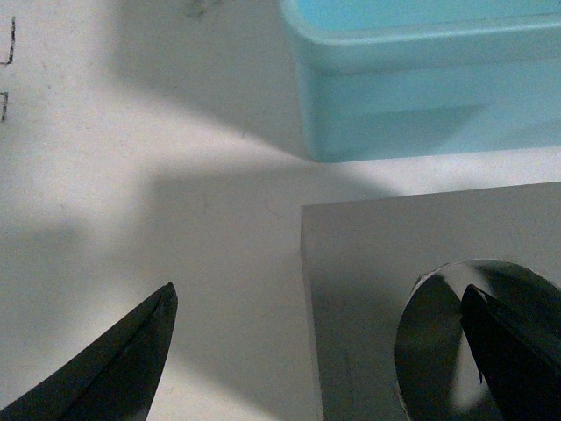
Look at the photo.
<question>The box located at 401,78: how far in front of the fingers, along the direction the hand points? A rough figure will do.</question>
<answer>0.03 m along the approach axis.</answer>
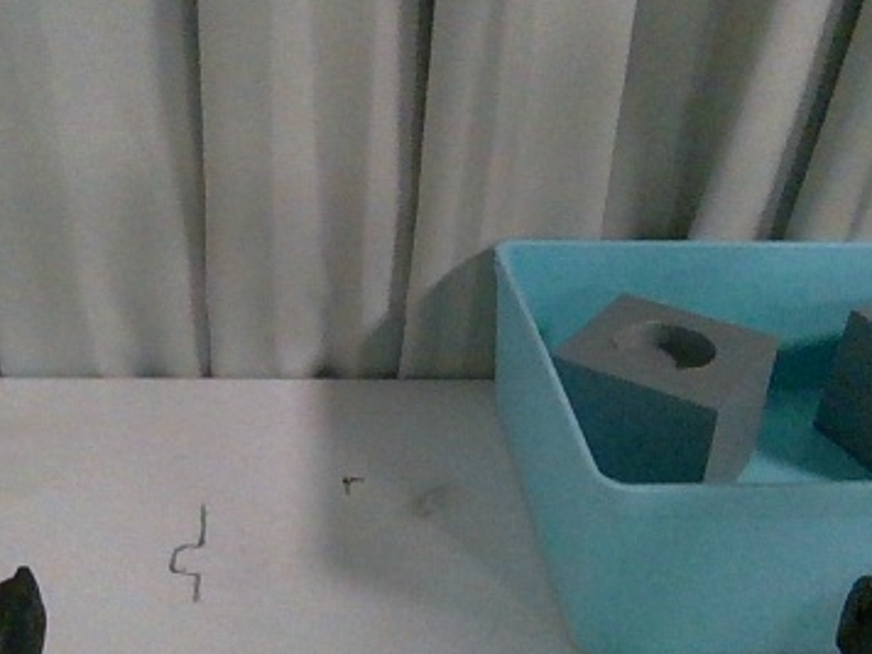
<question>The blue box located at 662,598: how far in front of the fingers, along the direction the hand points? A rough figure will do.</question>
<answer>0.23 m along the approach axis.</answer>
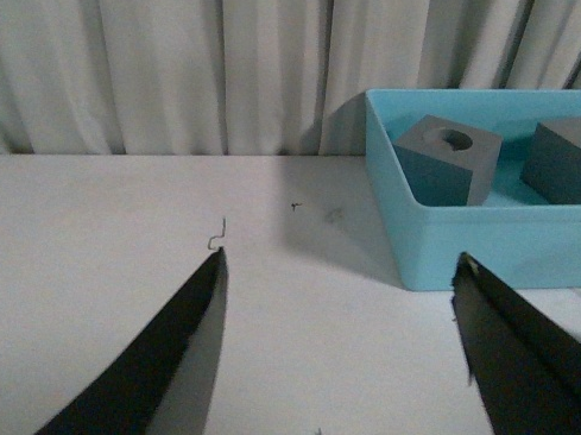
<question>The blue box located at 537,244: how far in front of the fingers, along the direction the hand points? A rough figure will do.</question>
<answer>0.23 m along the approach axis.</answer>
